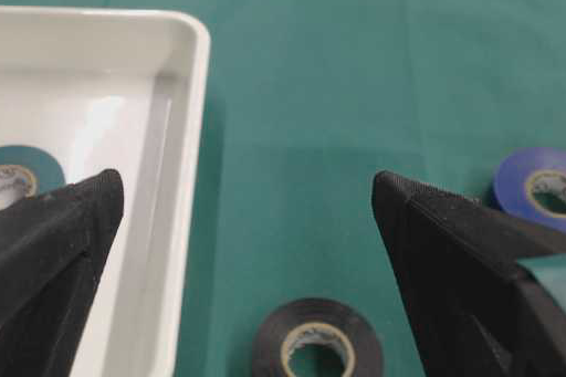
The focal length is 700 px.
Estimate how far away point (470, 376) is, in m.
0.123
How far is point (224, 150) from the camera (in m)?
0.474
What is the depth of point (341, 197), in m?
0.450
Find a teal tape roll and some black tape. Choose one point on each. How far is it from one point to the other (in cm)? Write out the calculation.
Teal tape roll: at (4, 175), depth: about 43.7 cm
Black tape: at (324, 322), depth: about 37.2 cm
Offset across the image: about 20.6 cm
Depth offset = 43.7 - 37.2 = 6.5 cm
Straight-line distance = sqrt(offset across the image^2 + depth offset^2) = sqrt(20.6^2 + 6.5^2) = 21.6 cm
